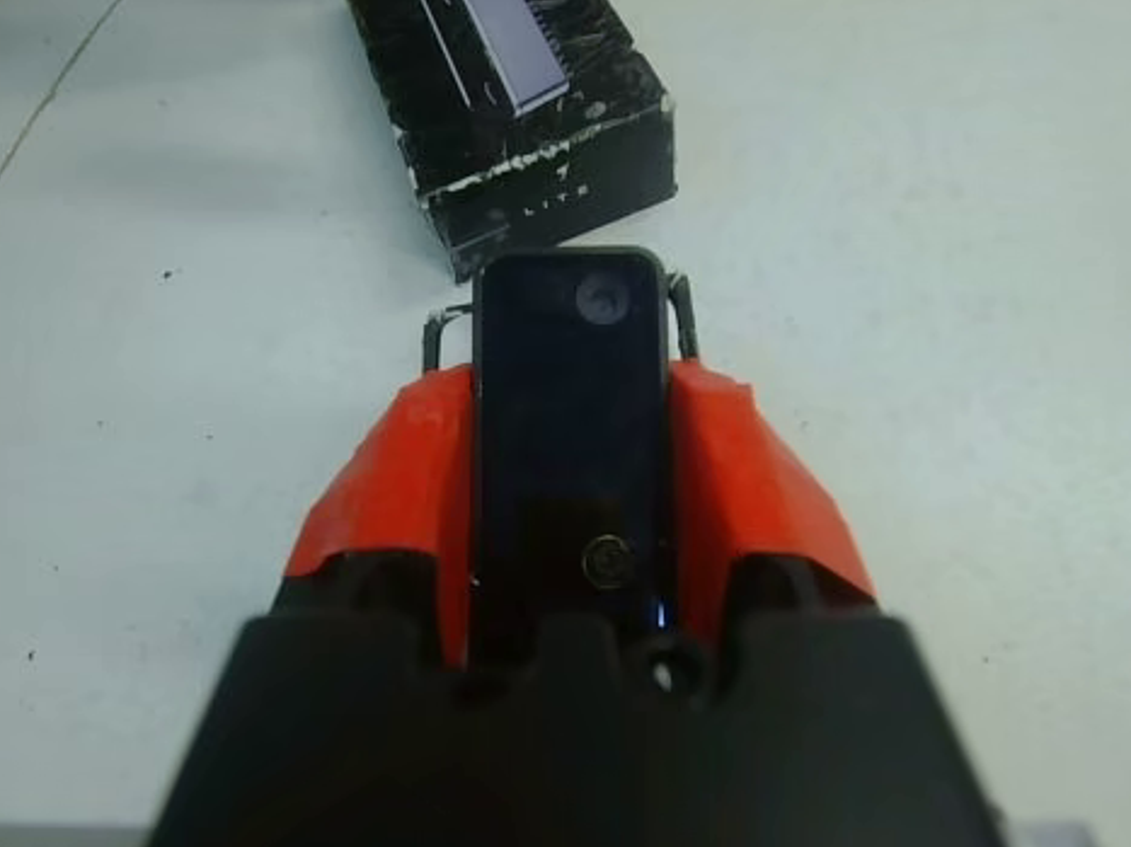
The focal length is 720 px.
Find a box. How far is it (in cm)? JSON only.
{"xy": [529, 110], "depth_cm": 14.0}
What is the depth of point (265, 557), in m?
0.138
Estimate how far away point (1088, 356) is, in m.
0.129
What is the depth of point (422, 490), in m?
0.083
